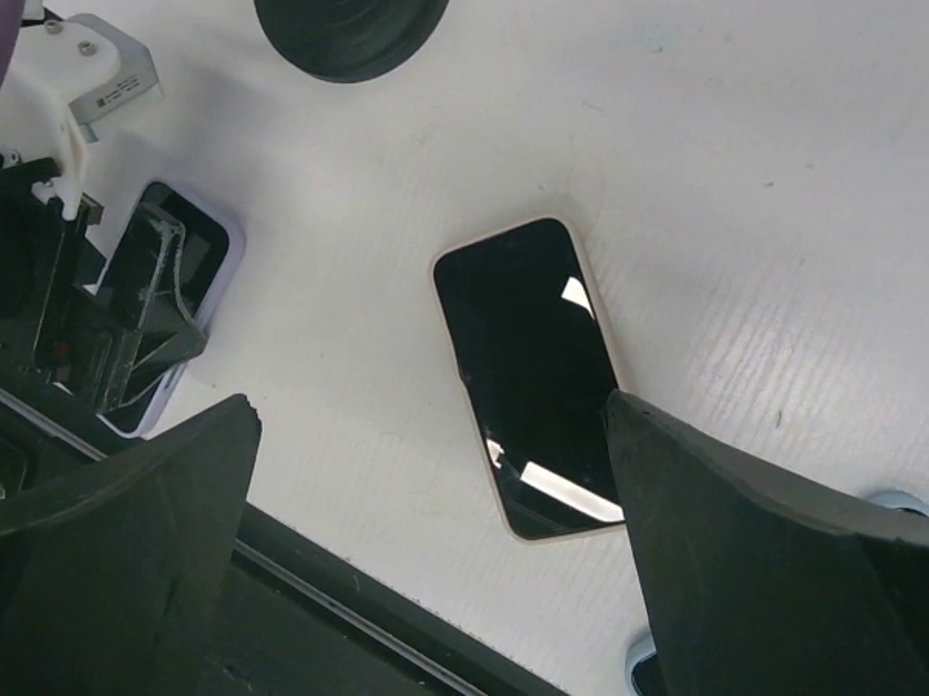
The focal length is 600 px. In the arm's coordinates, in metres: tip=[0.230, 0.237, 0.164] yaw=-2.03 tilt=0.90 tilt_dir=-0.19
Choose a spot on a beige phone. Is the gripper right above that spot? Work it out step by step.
Beige phone: pixel (528, 372)
Going straight down, the gripper lands at: (532, 362)
Gap right in the image ≈ -0.002 m
Gap up in the image ≈ -0.005 m
Image right, in the arm's axes = (cos(yaw), sin(yaw)) = (cos(-2.03), sin(-2.03)) = (-0.443, -0.896)
Image up, in the arm's axes = (-sin(yaw), cos(yaw)) = (0.896, -0.443)
Move = gap right · image right + gap up · image up = -0.002 · (-0.443, -0.896) + (-0.005) · (0.896, -0.443) = (-0.004, 0.004) m
Goal = tip + move = (0.230, 0.237) + (-0.004, 0.004) = (0.226, 0.241) m
Length of the move = √((-0.004)² + 0.004²) = 0.006 m
Lined up (within 0.02 m)? 0.006 < 0.02, so yes
